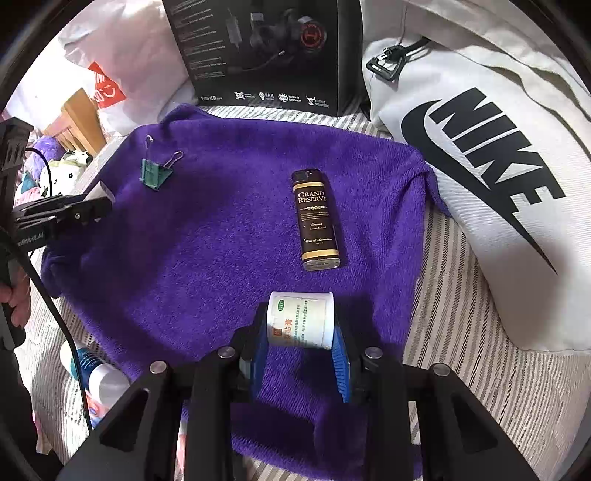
The real-world width of the small white jar is close to 1.3 inches.
The camera's distance to the small white jar comes out to 4.0 inches.
The distance from the camera to the lighter is 5.8 inches.
